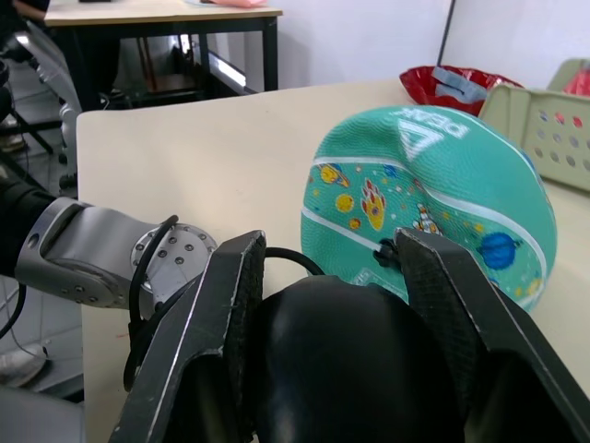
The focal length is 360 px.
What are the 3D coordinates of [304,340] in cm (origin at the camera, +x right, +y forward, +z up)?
(0.2, 6.6, -2.2)

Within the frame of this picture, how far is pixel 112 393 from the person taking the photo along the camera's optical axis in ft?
0.794

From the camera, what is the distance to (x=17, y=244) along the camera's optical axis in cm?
21.7

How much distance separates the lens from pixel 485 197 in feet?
0.641

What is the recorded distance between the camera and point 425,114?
225 millimetres

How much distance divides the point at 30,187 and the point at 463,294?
0.266m

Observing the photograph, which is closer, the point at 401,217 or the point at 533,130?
the point at 401,217

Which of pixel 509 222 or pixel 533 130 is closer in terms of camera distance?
pixel 509 222

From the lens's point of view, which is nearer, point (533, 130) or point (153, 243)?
point (153, 243)

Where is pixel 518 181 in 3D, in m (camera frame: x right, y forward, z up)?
(0.124, 0.198, 0.021)

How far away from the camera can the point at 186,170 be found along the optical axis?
0.479 m

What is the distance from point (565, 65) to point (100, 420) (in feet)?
2.493

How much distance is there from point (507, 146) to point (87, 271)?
0.267 m

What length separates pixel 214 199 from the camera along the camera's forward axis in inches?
16.72

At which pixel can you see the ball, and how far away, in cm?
[429,197], 21.5 cm

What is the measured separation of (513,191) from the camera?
0.195 meters

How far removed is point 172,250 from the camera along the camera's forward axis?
23.7 cm

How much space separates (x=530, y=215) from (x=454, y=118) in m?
0.071
